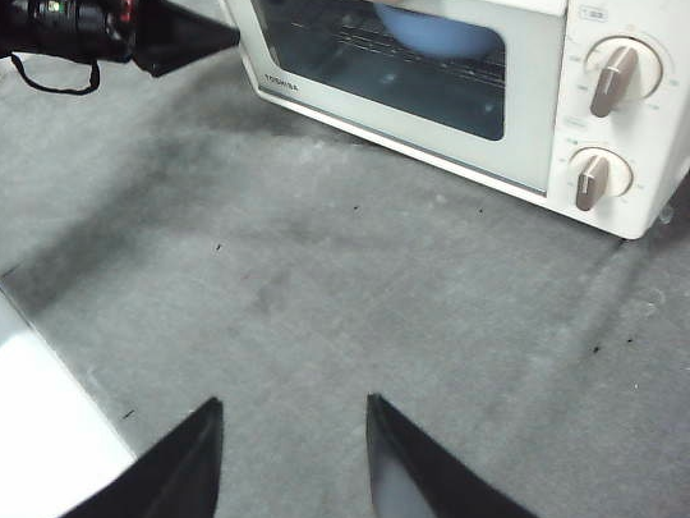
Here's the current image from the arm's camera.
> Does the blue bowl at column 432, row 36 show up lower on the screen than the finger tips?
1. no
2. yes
1
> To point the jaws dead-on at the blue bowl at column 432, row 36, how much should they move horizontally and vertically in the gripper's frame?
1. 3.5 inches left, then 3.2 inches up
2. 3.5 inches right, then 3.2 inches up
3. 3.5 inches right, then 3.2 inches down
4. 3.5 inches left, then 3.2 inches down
2
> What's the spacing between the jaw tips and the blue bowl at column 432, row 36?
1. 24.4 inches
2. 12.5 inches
2
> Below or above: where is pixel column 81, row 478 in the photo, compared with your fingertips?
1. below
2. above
1
